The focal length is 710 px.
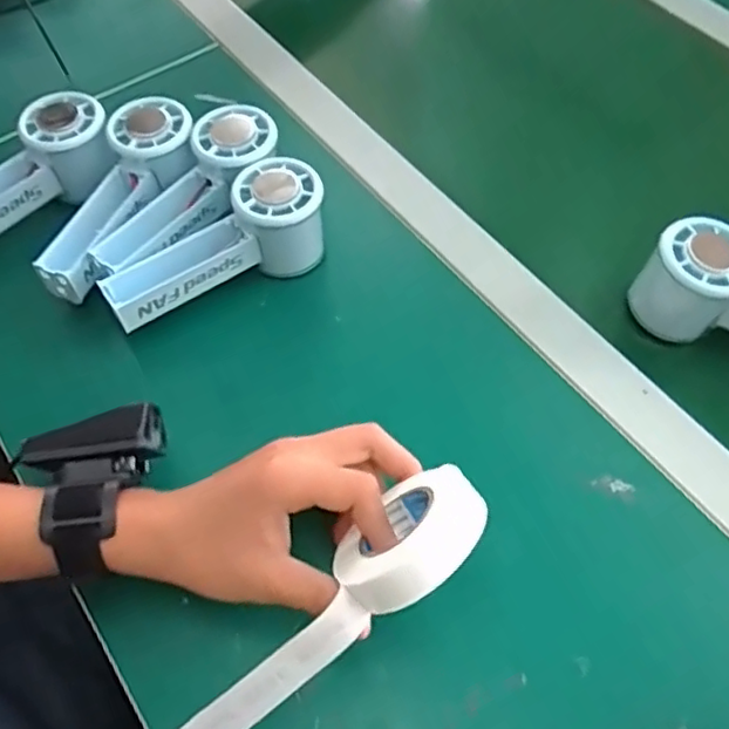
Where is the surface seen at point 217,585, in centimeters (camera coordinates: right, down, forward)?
(-6.9, 10.4, 33.5)

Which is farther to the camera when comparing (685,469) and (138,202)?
(138,202)

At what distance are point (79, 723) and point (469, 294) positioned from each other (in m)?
0.36

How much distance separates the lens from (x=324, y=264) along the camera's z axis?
493mm

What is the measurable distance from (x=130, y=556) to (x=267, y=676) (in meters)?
0.09

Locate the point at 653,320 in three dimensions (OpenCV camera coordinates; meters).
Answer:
(0.187, -0.028, 0.462)

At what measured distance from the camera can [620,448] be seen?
411 millimetres

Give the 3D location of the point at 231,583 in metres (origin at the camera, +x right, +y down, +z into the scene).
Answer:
(-0.062, 0.102, 0.334)

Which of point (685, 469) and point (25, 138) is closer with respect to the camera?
point (685, 469)

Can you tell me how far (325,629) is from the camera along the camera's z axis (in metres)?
0.30

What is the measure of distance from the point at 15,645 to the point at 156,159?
0.32m

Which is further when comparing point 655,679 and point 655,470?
point 655,470

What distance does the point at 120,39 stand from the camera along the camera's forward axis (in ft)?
2.18

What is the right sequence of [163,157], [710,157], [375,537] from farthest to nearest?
[710,157] > [163,157] > [375,537]

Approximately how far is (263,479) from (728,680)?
248 millimetres

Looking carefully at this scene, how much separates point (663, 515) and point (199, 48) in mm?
533

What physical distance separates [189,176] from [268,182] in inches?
2.70

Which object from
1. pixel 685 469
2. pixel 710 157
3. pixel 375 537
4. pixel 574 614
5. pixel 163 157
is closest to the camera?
pixel 375 537

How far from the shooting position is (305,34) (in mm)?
895

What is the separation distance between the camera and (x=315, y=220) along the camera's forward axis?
45.0 centimetres

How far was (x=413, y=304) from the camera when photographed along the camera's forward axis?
492 mm

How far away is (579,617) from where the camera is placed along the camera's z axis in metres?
0.37

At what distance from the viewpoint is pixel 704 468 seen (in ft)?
1.33
